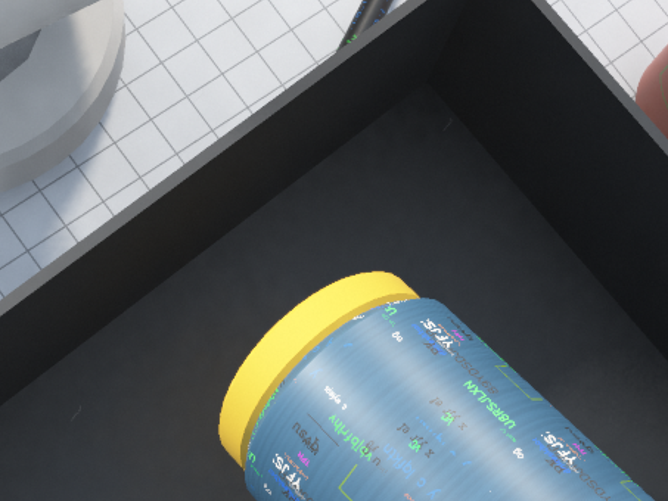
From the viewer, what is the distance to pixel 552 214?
57.2 centimetres

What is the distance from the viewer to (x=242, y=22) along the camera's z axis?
590mm

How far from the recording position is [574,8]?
0.612m

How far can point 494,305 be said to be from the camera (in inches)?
22.37

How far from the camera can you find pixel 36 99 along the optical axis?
0.534m

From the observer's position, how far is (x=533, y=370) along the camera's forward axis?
0.563 m

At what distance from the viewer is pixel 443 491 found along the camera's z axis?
0.383m

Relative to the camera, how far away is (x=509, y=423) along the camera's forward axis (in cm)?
39.6

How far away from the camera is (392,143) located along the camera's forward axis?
0.581m
